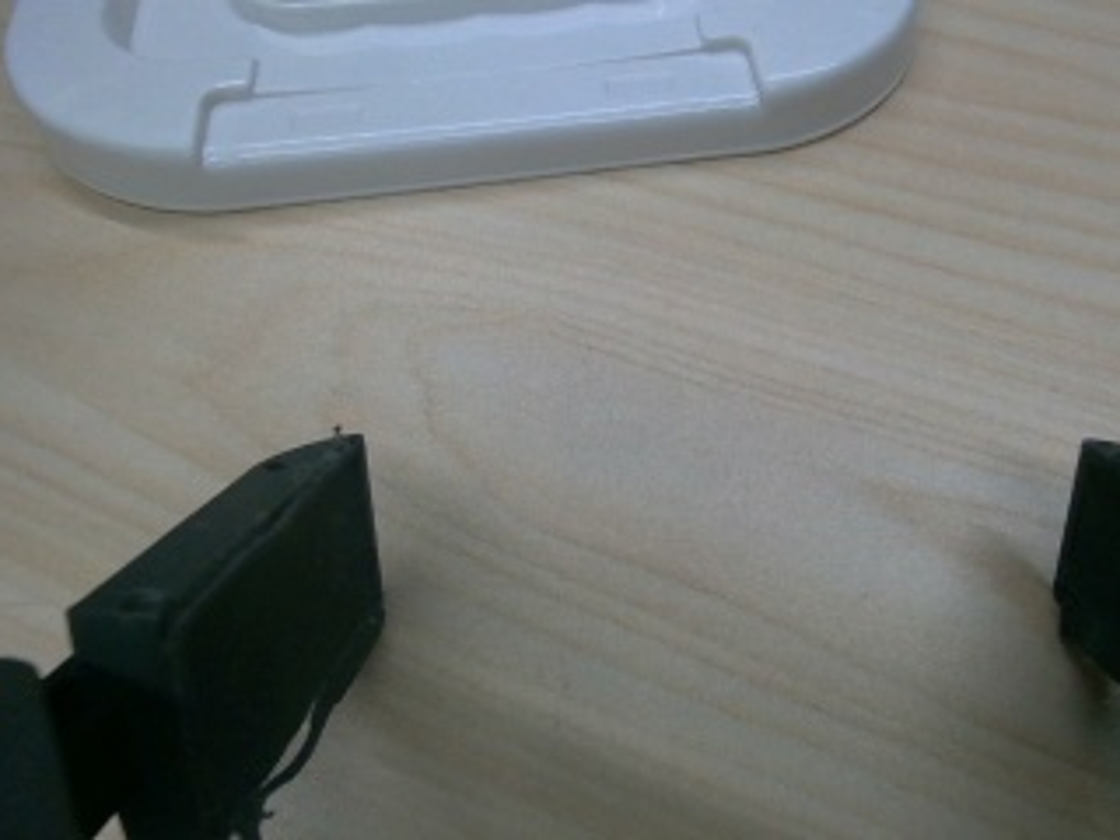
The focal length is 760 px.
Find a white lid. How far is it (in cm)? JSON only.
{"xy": [218, 103], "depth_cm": 12.8}
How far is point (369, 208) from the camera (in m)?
0.130
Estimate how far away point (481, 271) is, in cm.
12.4
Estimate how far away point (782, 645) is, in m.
0.096
